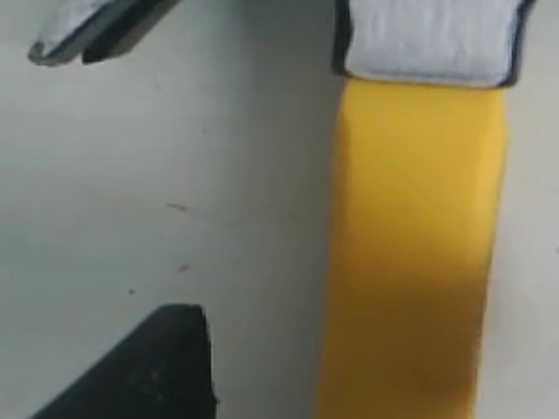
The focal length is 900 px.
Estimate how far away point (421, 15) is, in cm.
11.6
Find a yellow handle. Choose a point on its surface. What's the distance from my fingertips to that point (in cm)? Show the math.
Where the fingertips would meet: pixel (413, 371), depth ~ 12.0 cm
Yellow handle: pixel (405, 319), depth ~ 12.3 cm
Ahead = object depth - fingertip depth = 12.3 - 12.0 = 0.3 cm
Right of the fingertips ~ -0.1 cm
Down from the fingertips ~ -0.6 cm
Distance = sqrt(ahead**2 + right**2 + down**2) = sqrt(0.3**2 + (-0.1)**2 + (-0.6)**2) = 0.7 cm
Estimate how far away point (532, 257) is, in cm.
14.6
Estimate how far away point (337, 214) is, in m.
0.12
